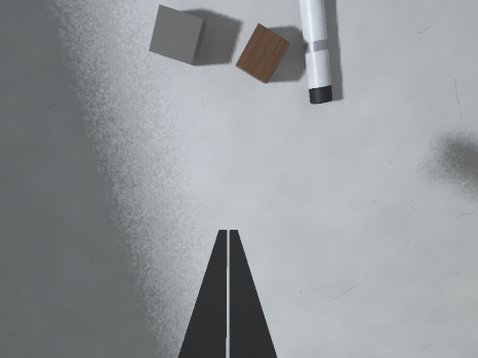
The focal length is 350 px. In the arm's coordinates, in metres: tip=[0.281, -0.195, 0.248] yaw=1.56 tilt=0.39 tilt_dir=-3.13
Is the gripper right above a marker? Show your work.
Marker: at (314, 27)
Going straight down, the gripper lands at: (230, 147)
Offset right in the picture ≈ 0.064 m
Offset up in the picture ≈ 0.097 m
Picture right, in the arm's axes = (cos(yaw), sin(yaw)) = (cos(1.56), sin(1.56)) = (0.011, 1.000)
Picture up, in the arm's axes = (-sin(yaw), cos(yaw)) = (-1.000, 0.011)
Move = offset right × picture right + offset up × picture up = 0.064 × (0.011, 1.000) + 0.097 × (-1.000, 0.011) = (-0.096, 0.065) m
New position = tip + move = (0.281, -0.195) + (-0.096, 0.065) = (0.185, -0.130) m
Distance to move = √((-0.096)² + 0.065²) = 0.116 m
Lined up (within 0.02 m)? 0.116 ≥ 0.02, so no
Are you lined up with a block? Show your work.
Block: at (263, 53)
Going straight down, the gripper lands at: (230, 147)
Offset right in the picture ≈ 0.024 m
Offset up in the picture ≈ 0.076 m
Picture right, in the arm's axes = (cos(yaw), sin(yaw)) = (cos(1.56), sin(1.56)) = (0.011, 1.000)
Picture up, in the arm's axes = (-sin(yaw), cos(yaw)) = (-1.000, 0.011)
Move = offset right × picture right + offset up × picture up = 0.024 × (0.011, 1.000) + 0.076 × (-1.000, 0.011) = (-0.076, 0.025) m
New position = tip + move = (0.281, -0.195) + (-0.076, 0.025) = (0.205, -0.170) m
Distance to move = √((-0.076)² + 0.025²) = 0.080 m
Lined up (within 0.02 m)? 0.080 ≥ 0.02, so no
